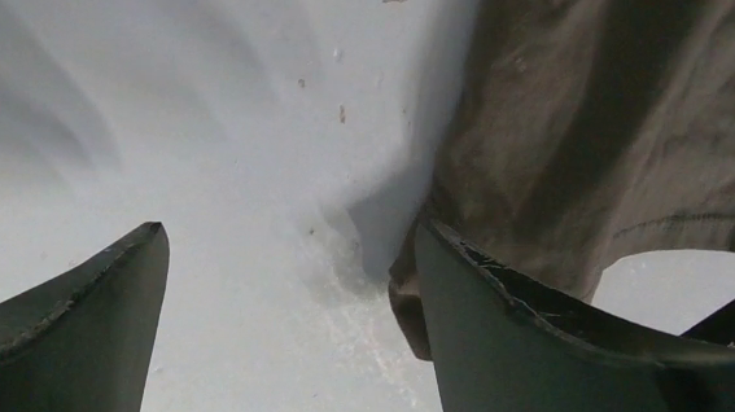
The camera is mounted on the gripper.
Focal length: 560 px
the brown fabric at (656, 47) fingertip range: 0.142 meters.
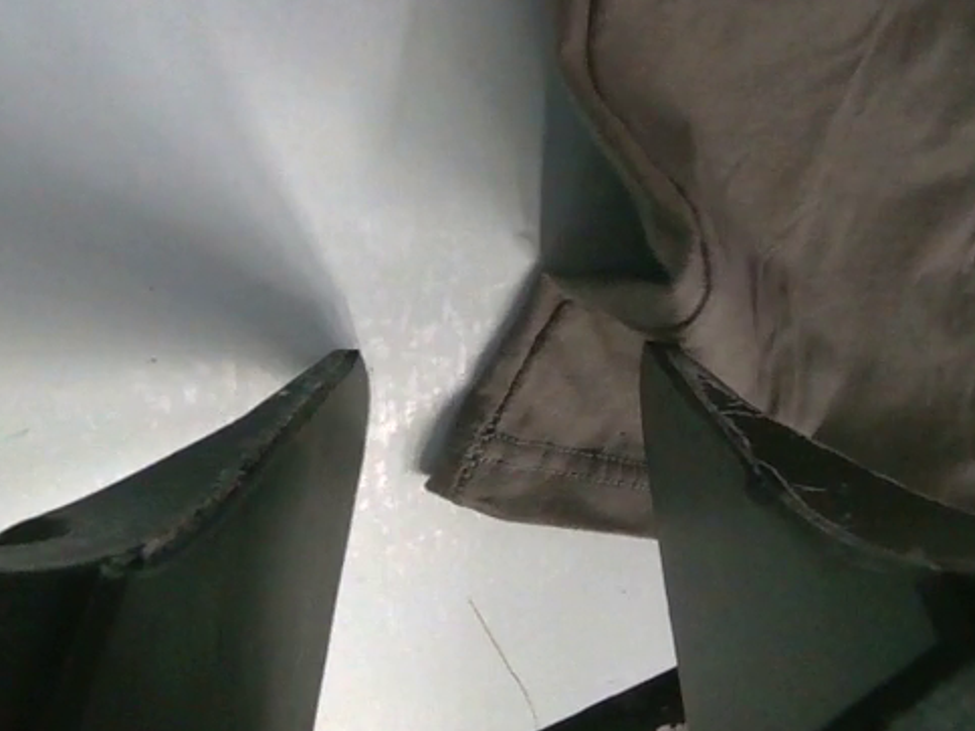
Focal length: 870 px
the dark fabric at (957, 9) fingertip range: 0.113 meters.
